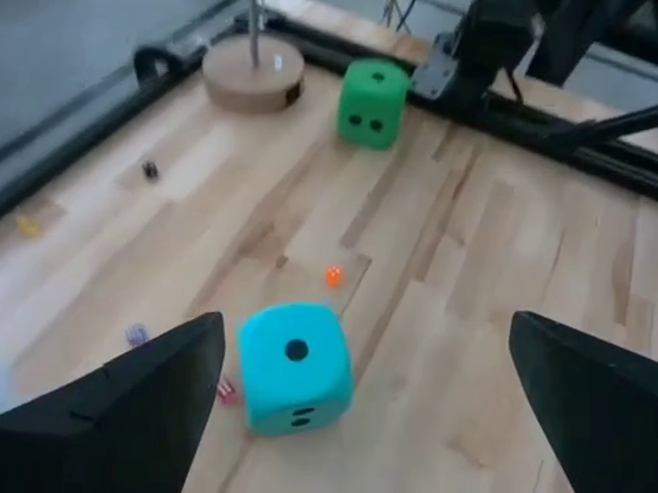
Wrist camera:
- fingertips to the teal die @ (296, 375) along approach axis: 16.9 centimeters.
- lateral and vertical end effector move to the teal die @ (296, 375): Left 3.4 centimeters; down 13.6 centimeters.
